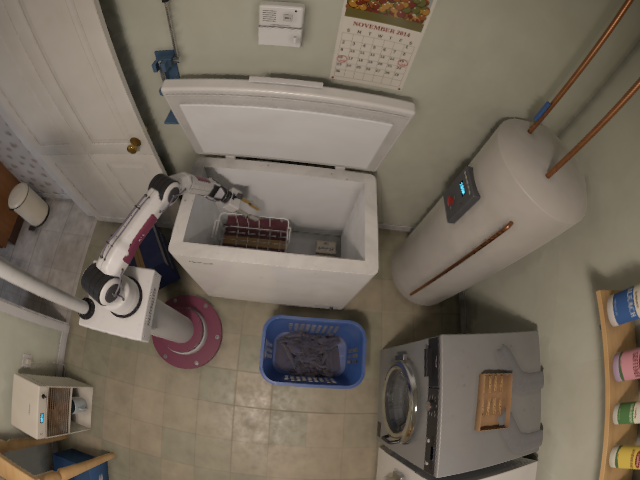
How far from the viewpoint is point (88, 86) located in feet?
2.82

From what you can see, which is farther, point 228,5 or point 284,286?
point 284,286

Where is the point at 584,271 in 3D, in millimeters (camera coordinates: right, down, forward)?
(1177, 140, 993)

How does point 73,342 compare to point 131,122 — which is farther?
point 73,342

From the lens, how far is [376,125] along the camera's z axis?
1.02 metres

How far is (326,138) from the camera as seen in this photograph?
114.2 centimetres

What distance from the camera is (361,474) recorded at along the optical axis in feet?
5.00

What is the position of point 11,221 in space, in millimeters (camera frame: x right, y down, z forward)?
(-2729, -164, 1705)

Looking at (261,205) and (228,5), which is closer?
(228,5)

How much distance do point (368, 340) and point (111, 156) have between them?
187.1 centimetres

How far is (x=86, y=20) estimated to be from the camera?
1.971 feet

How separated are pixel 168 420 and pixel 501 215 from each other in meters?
2.12

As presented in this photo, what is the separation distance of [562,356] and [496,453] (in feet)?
1.77

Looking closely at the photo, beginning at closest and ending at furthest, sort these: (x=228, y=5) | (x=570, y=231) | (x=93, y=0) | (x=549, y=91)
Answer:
(x=93, y=0), (x=228, y=5), (x=549, y=91), (x=570, y=231)

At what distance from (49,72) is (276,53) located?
95.7 cm

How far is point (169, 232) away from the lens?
6.678 feet

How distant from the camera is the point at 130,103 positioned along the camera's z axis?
97.7cm

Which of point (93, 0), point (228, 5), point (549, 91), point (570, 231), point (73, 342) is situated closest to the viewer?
point (93, 0)

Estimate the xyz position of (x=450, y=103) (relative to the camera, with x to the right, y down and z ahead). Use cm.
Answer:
(56.7, -59.3, 115.1)

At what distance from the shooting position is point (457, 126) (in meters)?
1.27

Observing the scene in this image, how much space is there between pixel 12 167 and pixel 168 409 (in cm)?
232.3

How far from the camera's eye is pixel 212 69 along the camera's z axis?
1.06 m

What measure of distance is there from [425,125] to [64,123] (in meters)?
1.73
